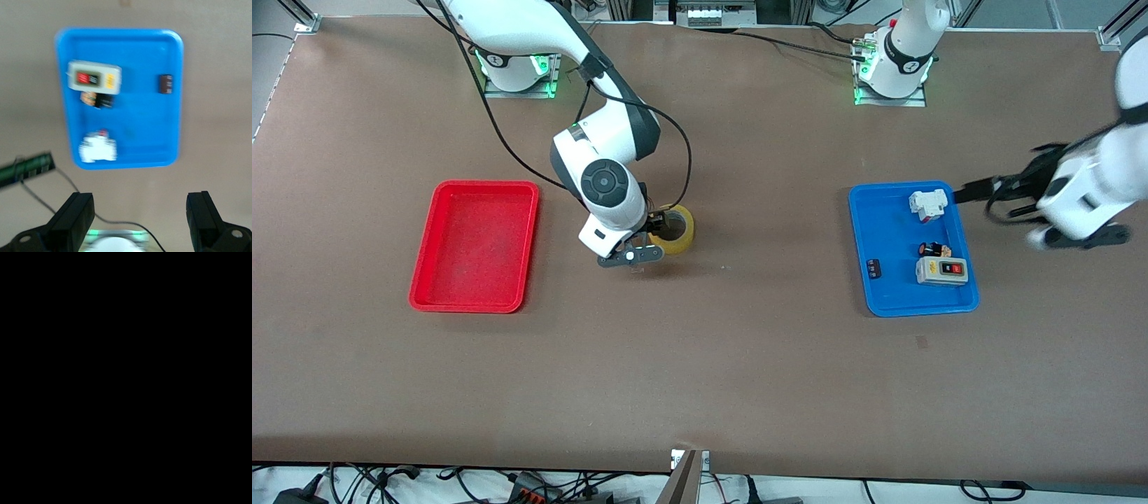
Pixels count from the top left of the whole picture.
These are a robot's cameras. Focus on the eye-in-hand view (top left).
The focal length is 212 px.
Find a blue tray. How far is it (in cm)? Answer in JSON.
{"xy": [168, 50], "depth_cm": 47.5}
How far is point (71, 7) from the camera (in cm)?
42.8
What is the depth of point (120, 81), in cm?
49.2
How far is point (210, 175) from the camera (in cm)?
61.9
